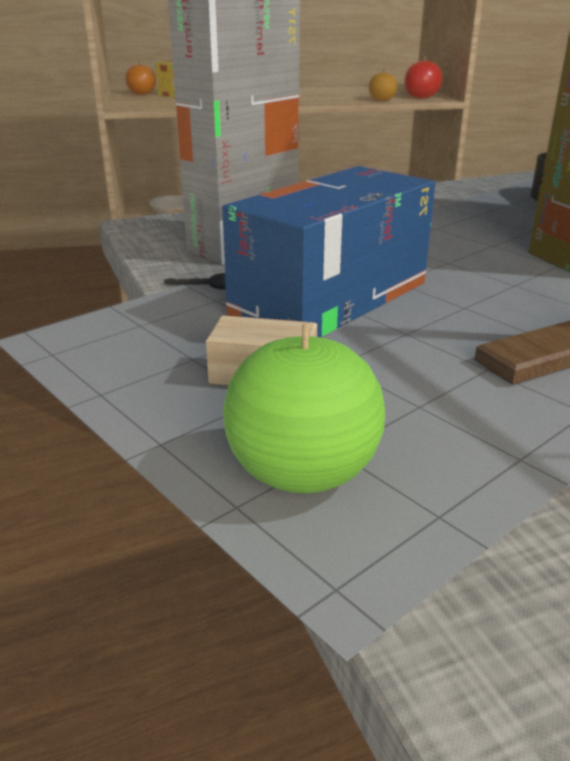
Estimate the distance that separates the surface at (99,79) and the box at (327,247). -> 1174 mm.
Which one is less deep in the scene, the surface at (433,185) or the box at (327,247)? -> The box at (327,247).
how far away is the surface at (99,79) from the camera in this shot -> 1359 mm.
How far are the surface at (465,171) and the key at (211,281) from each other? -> 3210 mm.
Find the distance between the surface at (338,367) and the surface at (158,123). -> 3059 mm.
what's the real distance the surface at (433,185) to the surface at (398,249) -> 49 mm.
